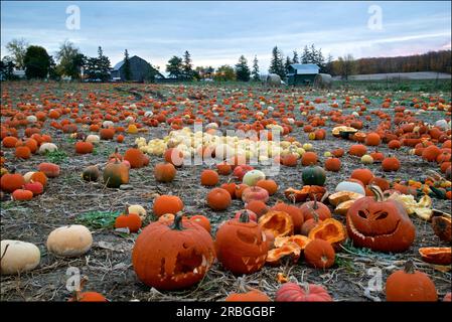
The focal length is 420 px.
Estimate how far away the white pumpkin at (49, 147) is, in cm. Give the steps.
Opposite edges: (38, 150), (57, 147)
True size ≈ 36.9 cm
Apparent size = √((57 - 38)² + (150 - 147)²) = 19 px
Depth = focal length · true size / apparent size = 420 · 36.9 / 19 = 815.7 cm
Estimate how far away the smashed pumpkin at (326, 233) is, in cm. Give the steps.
Opposite edges: (312, 227), (345, 239)
True size ≈ 32.6 cm
Apparent size = √((345 - 312)² + (239 - 227)²) = 35 px
Depth = focal length · true size / apparent size = 420 · 32.6 / 35 = 391.2 cm
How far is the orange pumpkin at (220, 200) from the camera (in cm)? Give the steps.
Opposite edges: (205, 199), (231, 199)
True size ≈ 30.2 cm
Apparent size = 231 - 205 = 26 px
Depth = focal length · true size / apparent size = 420 · 30.2 / 26 = 487.8 cm
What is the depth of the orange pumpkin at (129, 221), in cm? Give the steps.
Opposite edges: (118, 216), (138, 230)
True size ≈ 25.4 cm
Apparent size = √((138 - 118)² + (230 - 216)²) = 24 px
Depth = focal length · true size / apparent size = 420 · 25.4 / 24 = 444.5 cm
